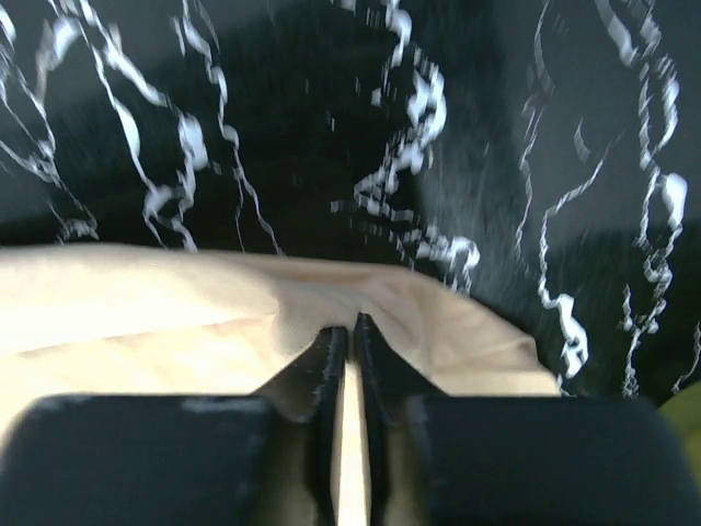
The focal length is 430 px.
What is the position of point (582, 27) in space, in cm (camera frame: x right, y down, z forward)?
(9.3, -9.8, 17.4)

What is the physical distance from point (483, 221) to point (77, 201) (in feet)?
0.646

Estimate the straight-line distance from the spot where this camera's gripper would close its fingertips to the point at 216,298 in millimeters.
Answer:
71

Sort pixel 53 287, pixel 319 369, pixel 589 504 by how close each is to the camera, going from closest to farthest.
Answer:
pixel 589 504
pixel 319 369
pixel 53 287

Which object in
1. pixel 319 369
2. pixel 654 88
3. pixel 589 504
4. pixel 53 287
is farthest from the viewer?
pixel 53 287

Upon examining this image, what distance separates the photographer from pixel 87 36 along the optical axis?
0.581 ft

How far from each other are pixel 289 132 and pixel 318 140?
13 millimetres

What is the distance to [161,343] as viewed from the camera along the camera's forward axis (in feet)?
0.726

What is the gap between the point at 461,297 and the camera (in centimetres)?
22.2

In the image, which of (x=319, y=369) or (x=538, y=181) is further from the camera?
(x=538, y=181)

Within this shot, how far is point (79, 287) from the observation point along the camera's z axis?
0.659 ft

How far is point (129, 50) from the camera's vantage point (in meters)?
0.179

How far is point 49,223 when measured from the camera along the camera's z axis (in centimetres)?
21.0

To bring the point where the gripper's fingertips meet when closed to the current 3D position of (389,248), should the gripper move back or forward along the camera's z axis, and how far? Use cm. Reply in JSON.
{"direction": "forward", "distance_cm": 6.4}

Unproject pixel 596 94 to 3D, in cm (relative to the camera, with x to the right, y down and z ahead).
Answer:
(10.4, -7.5, 18.4)

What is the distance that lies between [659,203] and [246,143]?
0.644 ft

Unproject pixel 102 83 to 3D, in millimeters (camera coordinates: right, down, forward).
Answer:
(-110, -80, 184)

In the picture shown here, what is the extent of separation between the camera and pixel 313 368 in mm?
102

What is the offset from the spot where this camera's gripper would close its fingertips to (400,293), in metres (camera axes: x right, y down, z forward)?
(0.024, -0.007, 0.063)

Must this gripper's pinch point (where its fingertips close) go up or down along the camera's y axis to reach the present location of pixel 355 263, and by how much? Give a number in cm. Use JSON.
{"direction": "up", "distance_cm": 2.1}

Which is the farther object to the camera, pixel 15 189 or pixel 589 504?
pixel 15 189

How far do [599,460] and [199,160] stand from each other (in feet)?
0.653

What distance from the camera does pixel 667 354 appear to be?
0.775ft

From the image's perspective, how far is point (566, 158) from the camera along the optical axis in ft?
0.639

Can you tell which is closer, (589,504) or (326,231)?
(589,504)

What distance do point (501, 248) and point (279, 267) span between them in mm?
109

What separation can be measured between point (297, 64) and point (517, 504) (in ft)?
0.605
